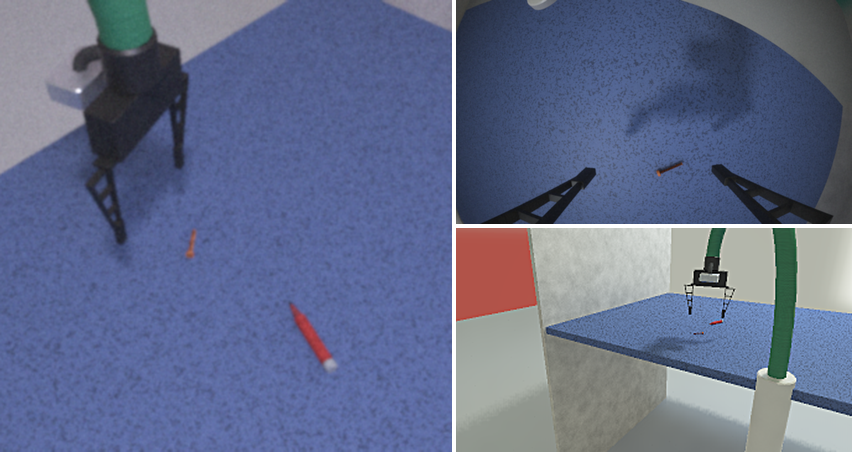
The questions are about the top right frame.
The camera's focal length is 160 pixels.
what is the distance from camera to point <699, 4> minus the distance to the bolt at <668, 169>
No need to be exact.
The gap is 87 cm.
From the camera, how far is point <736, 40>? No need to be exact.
Looks like 21 cm.
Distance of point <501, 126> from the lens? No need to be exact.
It's roughly 20 cm from the lens.
